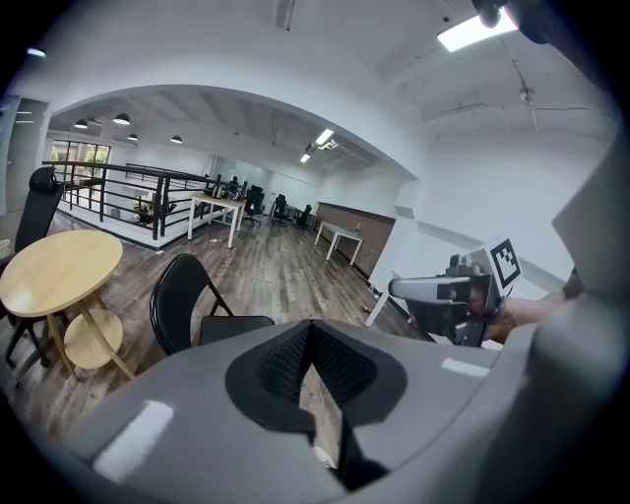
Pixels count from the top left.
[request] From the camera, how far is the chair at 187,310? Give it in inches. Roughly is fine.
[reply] 16 inches
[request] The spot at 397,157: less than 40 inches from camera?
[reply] no
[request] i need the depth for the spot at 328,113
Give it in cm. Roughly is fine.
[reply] 142 centimetres
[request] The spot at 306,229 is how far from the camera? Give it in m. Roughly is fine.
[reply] 6.12 metres
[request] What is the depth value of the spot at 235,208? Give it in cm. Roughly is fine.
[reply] 212 centimetres
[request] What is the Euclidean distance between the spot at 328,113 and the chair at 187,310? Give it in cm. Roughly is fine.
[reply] 220 centimetres
